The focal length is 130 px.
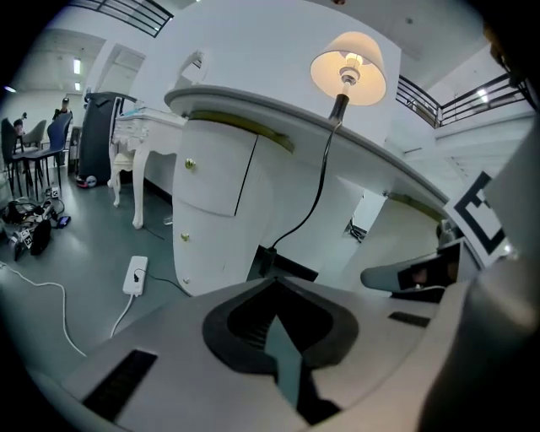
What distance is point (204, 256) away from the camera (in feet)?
1.262

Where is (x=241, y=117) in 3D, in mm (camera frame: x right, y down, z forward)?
(-70, -221, 244)

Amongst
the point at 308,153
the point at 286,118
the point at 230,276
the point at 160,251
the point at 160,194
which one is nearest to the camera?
the point at 286,118

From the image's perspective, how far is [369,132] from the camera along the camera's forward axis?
1.626 feet

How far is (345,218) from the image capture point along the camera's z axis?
713mm

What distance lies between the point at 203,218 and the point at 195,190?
0.080 metres

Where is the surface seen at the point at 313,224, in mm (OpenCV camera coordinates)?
(254, 56, 772)

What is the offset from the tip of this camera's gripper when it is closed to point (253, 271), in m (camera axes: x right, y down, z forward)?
(-0.133, 0.316, 0.680)

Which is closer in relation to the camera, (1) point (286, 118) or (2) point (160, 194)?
(1) point (286, 118)

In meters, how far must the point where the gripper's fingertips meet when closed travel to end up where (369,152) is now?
0.257

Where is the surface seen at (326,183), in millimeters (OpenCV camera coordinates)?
(314, -183, 694)

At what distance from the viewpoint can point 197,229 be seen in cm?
34.2

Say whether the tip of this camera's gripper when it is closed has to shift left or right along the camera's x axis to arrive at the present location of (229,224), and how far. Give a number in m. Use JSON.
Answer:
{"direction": "left", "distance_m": 0.134}

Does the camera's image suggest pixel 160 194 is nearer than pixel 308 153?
No

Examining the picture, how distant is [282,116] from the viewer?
0.196 metres

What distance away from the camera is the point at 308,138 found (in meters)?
0.263

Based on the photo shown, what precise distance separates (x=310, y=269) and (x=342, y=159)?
30.32 inches

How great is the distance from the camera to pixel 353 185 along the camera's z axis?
0.655m

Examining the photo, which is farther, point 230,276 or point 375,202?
point 375,202

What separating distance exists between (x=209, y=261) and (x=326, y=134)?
0.478 meters

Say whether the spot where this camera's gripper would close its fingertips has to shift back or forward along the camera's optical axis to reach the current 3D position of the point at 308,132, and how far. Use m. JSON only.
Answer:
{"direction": "forward", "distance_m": 0.109}

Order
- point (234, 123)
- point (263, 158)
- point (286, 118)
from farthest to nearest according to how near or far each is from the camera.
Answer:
1. point (263, 158)
2. point (234, 123)
3. point (286, 118)

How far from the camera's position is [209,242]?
365mm

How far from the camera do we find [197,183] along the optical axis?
0.948ft

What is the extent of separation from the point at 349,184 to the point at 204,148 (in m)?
0.724

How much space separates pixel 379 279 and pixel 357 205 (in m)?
0.689

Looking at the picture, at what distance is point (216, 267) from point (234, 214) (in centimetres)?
22.3
